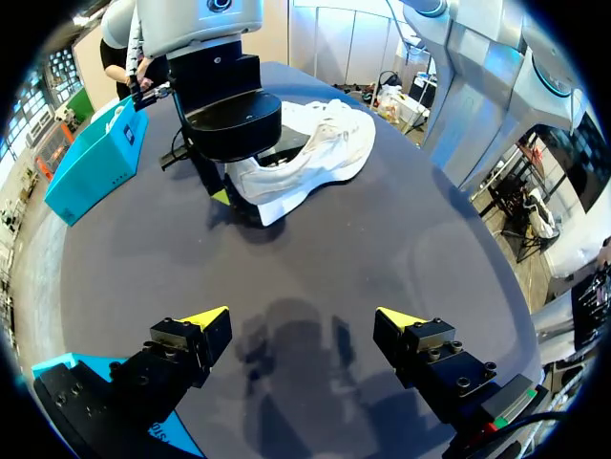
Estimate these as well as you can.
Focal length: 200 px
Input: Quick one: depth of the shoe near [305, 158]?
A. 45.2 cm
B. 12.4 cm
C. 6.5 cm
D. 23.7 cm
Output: D
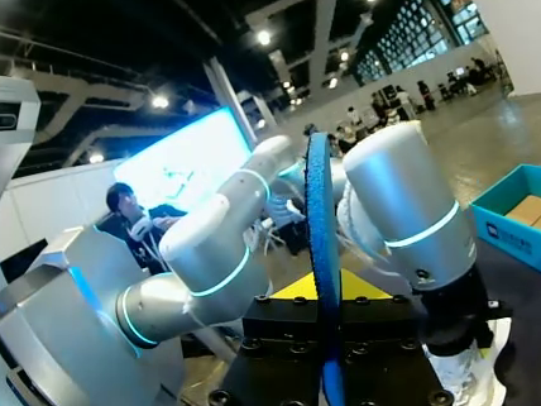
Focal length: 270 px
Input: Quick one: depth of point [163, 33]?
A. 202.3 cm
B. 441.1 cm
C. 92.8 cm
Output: B
